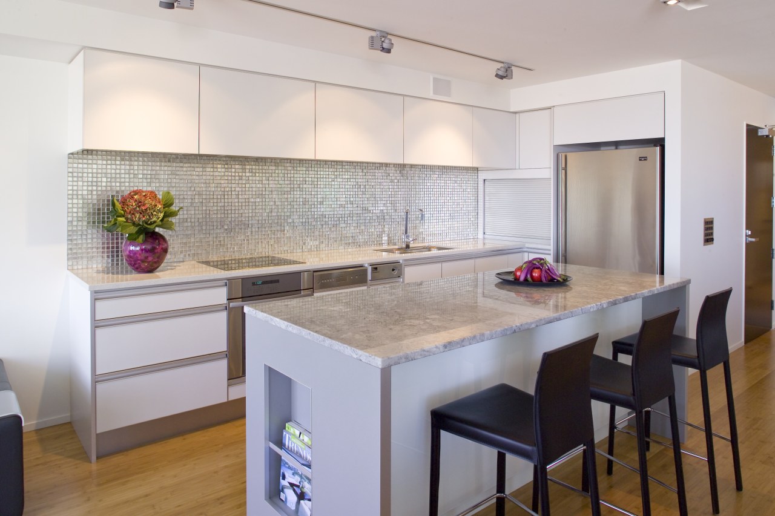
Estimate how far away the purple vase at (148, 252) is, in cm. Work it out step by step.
Edge pixels: (122, 251), (168, 251)
True size ≈ 26.4 cm
Apparent size = 168 − 122 = 46 px
Focal length ≈ 560 px
Distance from the camera = focal length × true size / apparent size = 560 × 26.4 / 46 = 321.4 cm
